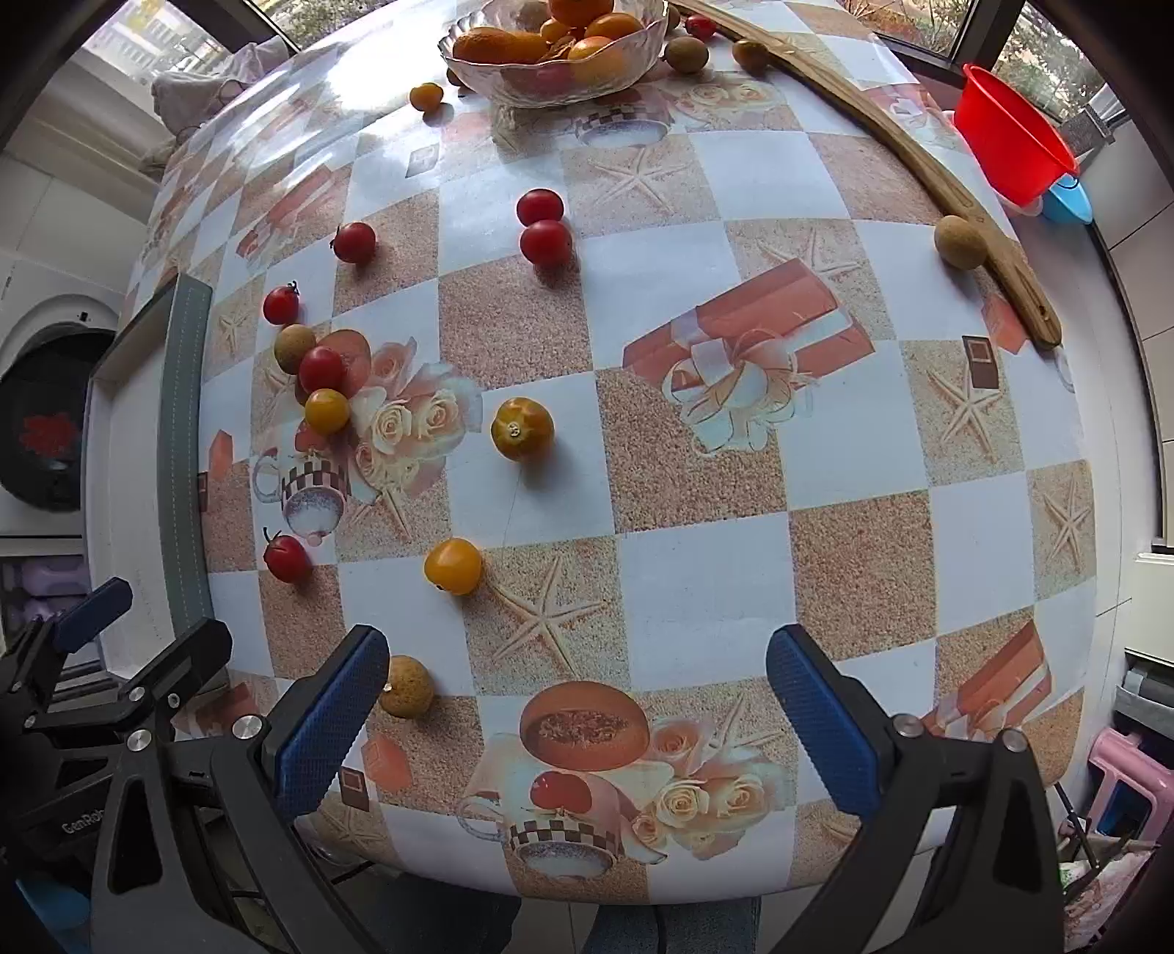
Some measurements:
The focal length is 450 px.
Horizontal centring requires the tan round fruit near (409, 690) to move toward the right.
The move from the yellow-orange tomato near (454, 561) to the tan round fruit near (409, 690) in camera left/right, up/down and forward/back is 2 cm left, 5 cm down and 0 cm back.
